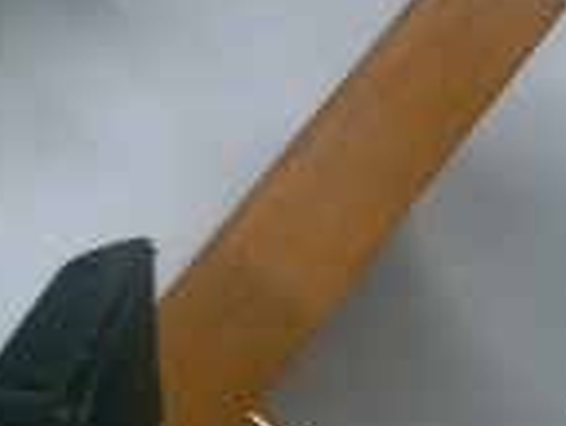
Please tell me the depth of the spot at pixel column 134, row 111 as seen from the camera.
A) 27.9 cm B) 48.8 cm
A) 27.9 cm
What is the distance between the camera and the spot at pixel column 173, row 220?
A) 26.1 cm B) 14.1 cm
A) 26.1 cm
What depth would a depth sensor at the camera report for the spot at pixel column 255, row 13?
A) 2.8 cm B) 28.7 cm C) 6.1 cm D) 13.2 cm
B) 28.7 cm
Checking: how far is the spot at pixel column 44, row 240 from my camera right now?
A) 26.5 cm B) 16.2 cm C) 43.2 cm
A) 26.5 cm
Need the closer of the spot at pixel column 415, row 91 and the spot at pixel column 548, row 154 to the camera.
A) the spot at pixel column 415, row 91 B) the spot at pixel column 548, row 154
A) the spot at pixel column 415, row 91
